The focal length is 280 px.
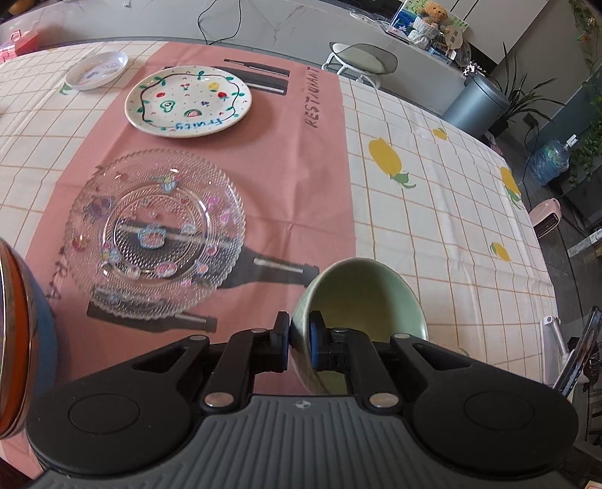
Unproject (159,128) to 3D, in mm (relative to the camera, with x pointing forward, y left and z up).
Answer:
(234, 141, 121)

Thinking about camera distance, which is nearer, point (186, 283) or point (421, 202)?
point (186, 283)

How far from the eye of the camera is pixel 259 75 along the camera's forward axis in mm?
329

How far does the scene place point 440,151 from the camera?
38.9cm

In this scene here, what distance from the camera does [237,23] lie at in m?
0.97

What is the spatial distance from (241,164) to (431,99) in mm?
1503

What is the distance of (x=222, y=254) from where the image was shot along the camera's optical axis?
208 millimetres

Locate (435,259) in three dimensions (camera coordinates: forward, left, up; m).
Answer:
(0.280, -0.144, -0.009)

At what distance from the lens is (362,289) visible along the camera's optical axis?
0.18m

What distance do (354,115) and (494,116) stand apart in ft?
4.14

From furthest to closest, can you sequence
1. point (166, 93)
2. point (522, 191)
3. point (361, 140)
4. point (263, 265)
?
point (522, 191), point (361, 140), point (166, 93), point (263, 265)

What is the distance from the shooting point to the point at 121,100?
0.806 feet

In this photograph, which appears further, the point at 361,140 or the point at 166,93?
the point at 361,140

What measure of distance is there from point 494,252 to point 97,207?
0.47 metres

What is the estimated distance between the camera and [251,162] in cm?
25.8

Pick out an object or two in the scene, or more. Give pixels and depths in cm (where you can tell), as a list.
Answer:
- white fruit-painted plate [188, 102]: 26.4 cm
- clear glass plate [154, 231]
- pink runner [301, 158]: 28.0 cm
- small white dish [97, 70]: 25.3 cm
- checked lemon cloth [433, 211]: 31.4 cm
- pale green bowl [361, 297]: 18.3 cm

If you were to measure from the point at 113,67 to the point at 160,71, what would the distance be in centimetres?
9.3

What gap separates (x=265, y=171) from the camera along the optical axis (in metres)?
0.26
